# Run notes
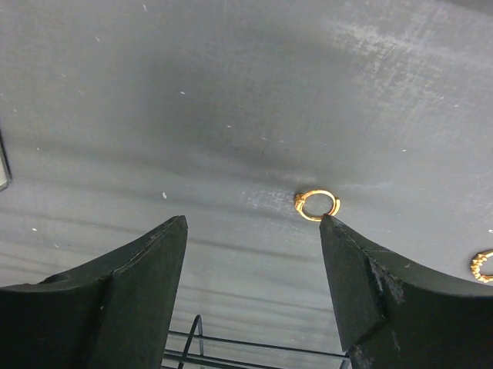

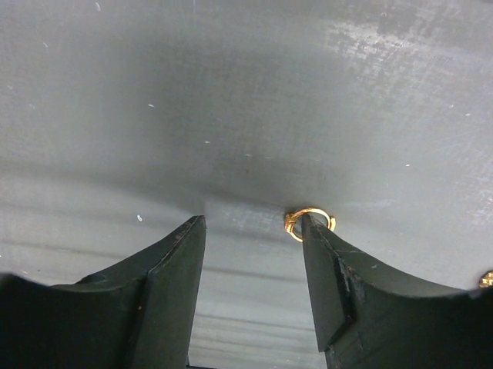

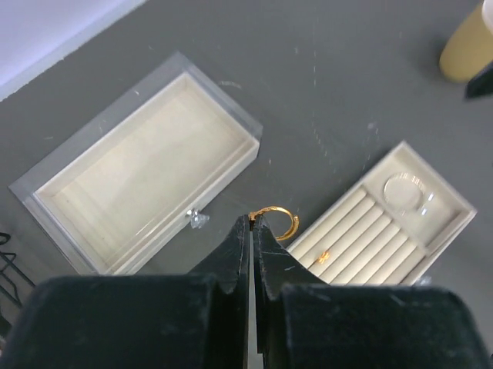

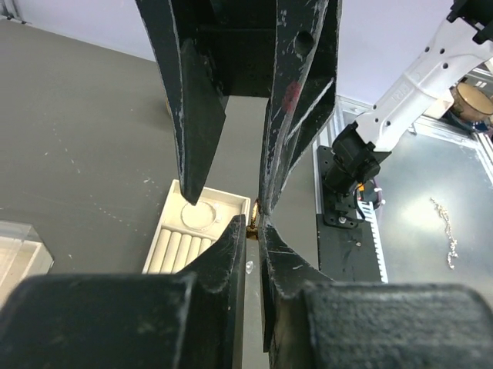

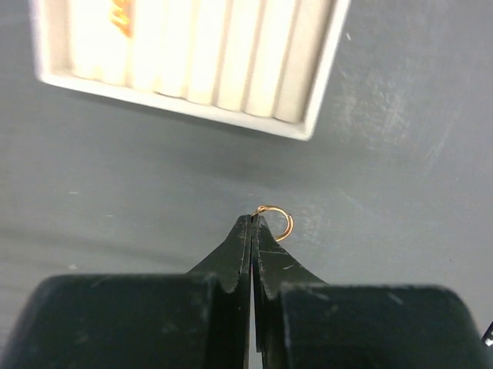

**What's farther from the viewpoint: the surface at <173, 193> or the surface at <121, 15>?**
the surface at <173, 193>

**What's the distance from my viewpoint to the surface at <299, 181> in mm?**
173 millimetres

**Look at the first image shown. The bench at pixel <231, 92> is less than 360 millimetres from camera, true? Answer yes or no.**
yes

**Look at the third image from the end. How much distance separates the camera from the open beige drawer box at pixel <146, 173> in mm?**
367 millimetres

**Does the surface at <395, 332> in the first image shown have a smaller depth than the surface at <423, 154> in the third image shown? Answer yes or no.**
yes

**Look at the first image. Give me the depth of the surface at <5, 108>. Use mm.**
164 millimetres

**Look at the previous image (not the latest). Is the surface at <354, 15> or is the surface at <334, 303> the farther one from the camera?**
the surface at <354, 15>

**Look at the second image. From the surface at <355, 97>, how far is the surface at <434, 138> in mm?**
38 millimetres

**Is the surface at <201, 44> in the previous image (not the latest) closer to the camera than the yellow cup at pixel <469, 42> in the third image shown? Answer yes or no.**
yes

